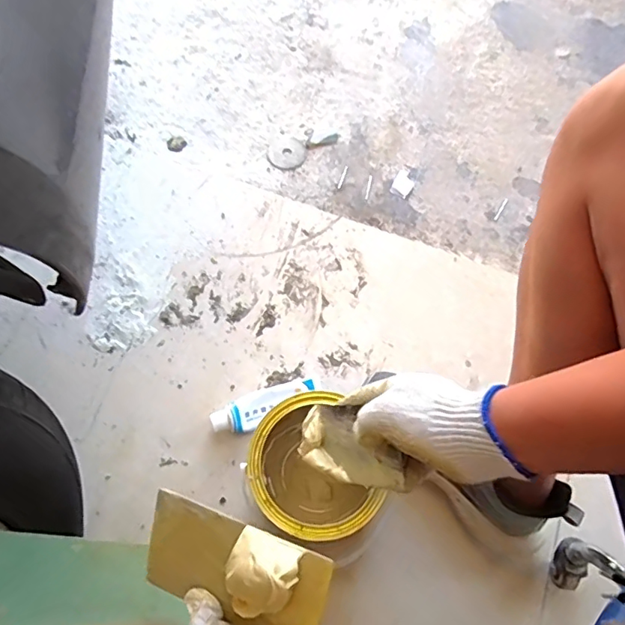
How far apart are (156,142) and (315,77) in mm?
312

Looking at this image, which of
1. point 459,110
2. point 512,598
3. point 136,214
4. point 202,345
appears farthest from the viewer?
point 459,110

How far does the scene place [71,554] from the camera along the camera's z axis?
473 millimetres

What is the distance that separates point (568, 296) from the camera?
405mm

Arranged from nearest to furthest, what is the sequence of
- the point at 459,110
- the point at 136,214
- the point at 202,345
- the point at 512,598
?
the point at 512,598 < the point at 202,345 < the point at 136,214 < the point at 459,110

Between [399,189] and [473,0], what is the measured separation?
47.9 cm

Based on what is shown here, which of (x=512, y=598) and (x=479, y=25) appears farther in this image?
(x=479, y=25)

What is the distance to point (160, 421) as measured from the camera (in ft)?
2.389

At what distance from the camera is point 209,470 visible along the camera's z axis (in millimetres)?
709

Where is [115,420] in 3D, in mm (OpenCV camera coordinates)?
(-272, 149, 725)

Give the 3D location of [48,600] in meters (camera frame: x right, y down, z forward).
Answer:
(-0.231, 0.252, 0.459)

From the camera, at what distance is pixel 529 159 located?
0.900 metres

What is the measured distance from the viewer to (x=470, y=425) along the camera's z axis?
15.10 inches

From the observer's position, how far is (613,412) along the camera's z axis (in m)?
0.317

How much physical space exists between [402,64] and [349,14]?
0.525 feet

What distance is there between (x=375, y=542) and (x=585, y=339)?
0.414m

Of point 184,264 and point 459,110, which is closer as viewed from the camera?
point 184,264

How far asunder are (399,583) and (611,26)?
42.63 inches

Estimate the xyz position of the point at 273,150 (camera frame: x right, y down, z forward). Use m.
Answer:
(-0.068, -0.282, 0.910)

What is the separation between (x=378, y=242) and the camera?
0.835 m

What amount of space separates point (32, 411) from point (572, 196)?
46.1 cm

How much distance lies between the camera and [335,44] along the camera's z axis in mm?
990

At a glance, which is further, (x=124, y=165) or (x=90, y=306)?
(x=124, y=165)
